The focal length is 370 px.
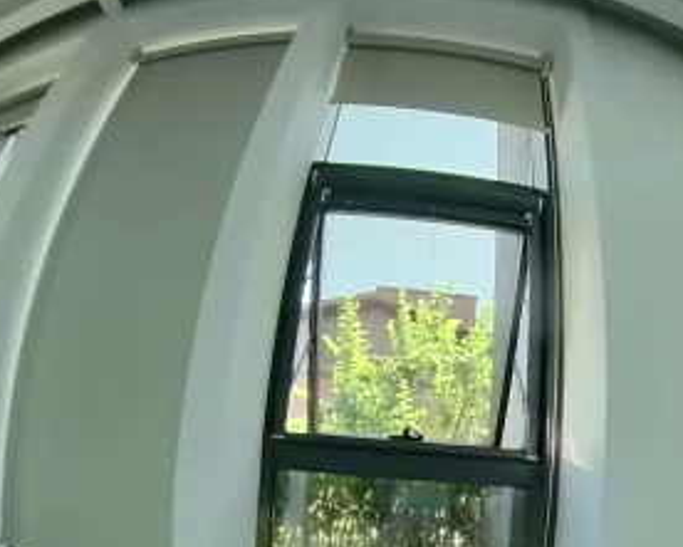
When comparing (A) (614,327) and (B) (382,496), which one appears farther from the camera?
(B) (382,496)

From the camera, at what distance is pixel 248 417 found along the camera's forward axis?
2.681 feet

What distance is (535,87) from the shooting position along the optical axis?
1.313m

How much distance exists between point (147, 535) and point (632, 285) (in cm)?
130.2

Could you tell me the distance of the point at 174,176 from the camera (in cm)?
121.5

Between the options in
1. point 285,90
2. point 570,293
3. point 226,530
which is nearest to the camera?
point 226,530

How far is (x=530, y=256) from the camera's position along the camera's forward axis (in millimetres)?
1052

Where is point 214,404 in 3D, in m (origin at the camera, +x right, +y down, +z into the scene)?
(-0.253, 0.236, 0.699)

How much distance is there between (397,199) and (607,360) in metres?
0.785

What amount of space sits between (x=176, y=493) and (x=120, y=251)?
0.761m

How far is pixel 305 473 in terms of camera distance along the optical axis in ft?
3.101

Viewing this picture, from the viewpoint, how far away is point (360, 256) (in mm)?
1256

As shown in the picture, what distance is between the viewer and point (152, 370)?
93.5cm

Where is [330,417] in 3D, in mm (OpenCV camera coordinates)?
(-43, 402, 1031)

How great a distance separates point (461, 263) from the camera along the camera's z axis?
3.938 feet

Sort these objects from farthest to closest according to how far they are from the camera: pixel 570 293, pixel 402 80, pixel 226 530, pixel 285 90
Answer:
pixel 402 80
pixel 285 90
pixel 570 293
pixel 226 530

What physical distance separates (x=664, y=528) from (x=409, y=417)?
2.373 ft

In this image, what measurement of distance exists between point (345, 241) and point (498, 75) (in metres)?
0.844

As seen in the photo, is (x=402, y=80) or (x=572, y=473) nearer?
(x=572, y=473)

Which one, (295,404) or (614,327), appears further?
(295,404)

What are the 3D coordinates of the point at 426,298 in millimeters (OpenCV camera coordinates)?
(262, 70, 1165)

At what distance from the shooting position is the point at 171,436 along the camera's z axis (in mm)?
850

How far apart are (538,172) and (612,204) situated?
436 millimetres
